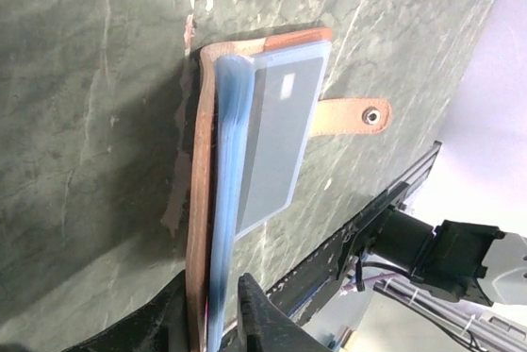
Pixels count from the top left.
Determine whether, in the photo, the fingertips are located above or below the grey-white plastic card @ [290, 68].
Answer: below
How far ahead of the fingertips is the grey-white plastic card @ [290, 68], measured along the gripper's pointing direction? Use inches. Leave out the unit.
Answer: 3.4
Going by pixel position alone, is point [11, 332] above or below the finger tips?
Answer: below
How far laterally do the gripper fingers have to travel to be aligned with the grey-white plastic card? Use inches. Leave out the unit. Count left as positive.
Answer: -1.2
